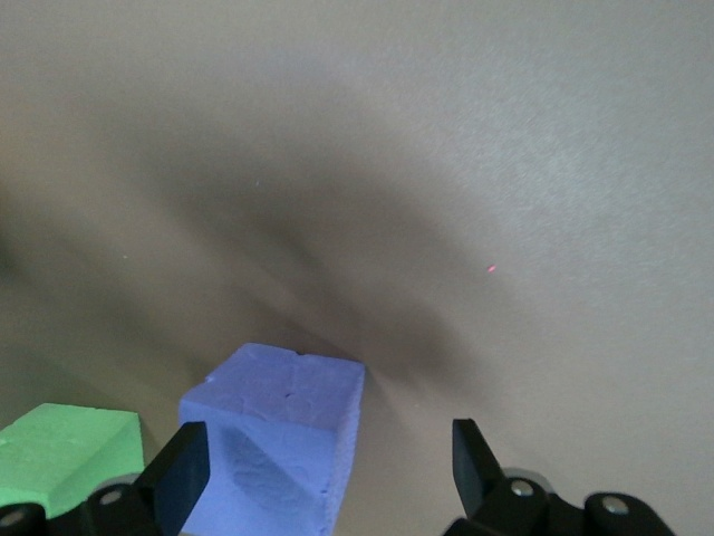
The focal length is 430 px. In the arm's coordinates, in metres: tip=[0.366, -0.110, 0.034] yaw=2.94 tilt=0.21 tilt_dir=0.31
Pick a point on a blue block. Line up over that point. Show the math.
Blue block: at (279, 410)
Spot straight below the gripper: (331, 427)
Error right in the image ~ -0.017 m
Error up in the image ~ 0.010 m
Image right, in the arm's axes = (cos(yaw), sin(yaw)) = (cos(2.94), sin(2.94)) = (-0.980, 0.200)
Image up, in the arm's axes = (-sin(yaw), cos(yaw)) = (-0.200, -0.980)
Move = error right * image right + error up * image up = -0.017 * (-0.980, 0.200) + 0.010 * (-0.200, -0.980) = (0.015, -0.013) m
Goal = tip + move = (0.366, -0.110) + (0.015, -0.013) = (0.381, -0.123) m
Distance to move = sqrt(0.015**2 + (-0.013)**2) = 0.01985 m
Lined up already (within 0.02 m)? 0.01985 < 0.02, so yes
